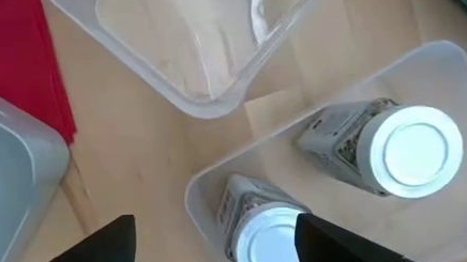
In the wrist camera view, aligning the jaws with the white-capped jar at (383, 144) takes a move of 8.3 centimetres to the right and 1.0 centimetres up.
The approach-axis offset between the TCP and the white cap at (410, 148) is 5.9 centimetres.
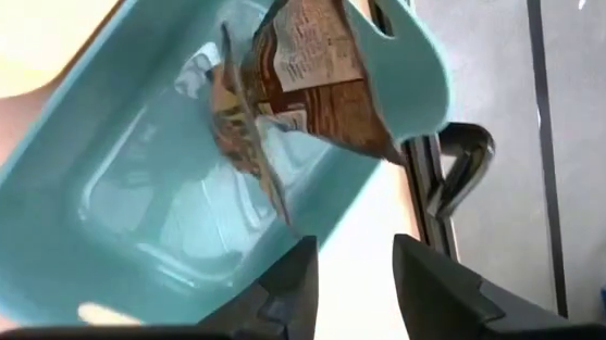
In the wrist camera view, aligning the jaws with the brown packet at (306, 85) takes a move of 1.8 centimetres to the left and 4.6 centimetres up.
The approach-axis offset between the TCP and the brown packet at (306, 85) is 8.1 centimetres.
